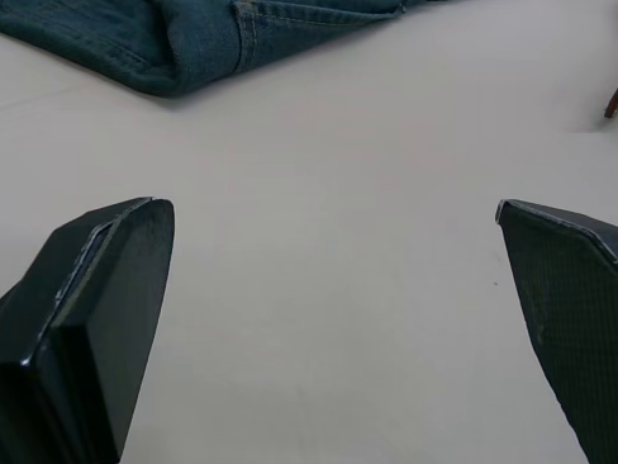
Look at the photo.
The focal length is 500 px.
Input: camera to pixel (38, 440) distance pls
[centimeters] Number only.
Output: 6.0
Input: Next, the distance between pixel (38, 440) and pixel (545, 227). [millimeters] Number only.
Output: 82
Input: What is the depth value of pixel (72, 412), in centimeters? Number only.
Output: 6.2
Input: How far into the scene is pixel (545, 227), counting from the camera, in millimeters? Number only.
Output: 85
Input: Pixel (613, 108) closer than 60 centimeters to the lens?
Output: yes
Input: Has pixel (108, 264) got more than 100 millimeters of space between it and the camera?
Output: no
